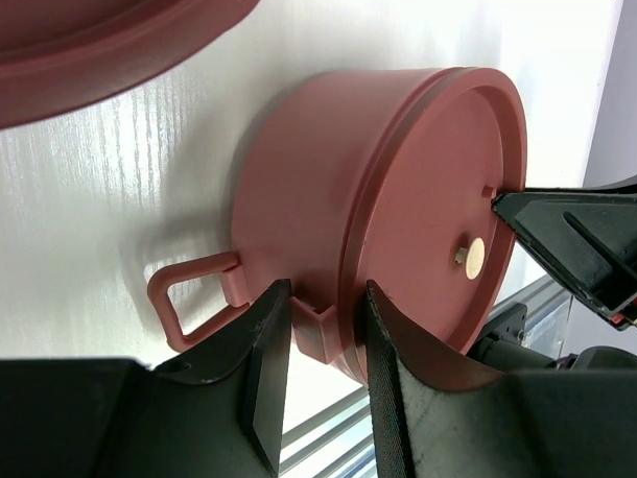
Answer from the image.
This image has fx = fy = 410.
Note to self: check how much farther the surface at (449,7) is from the camera than the surface at (397,122).
Answer:
About 12.4 centimeters
Note to self: check how much farther the surface at (583,96) is from the camera than the surface at (488,58).
Answer:
About 15.4 centimeters
Note to self: check how much farther the surface at (213,101) is from the camera than the surface at (370,228).
Answer:
About 4.0 centimeters
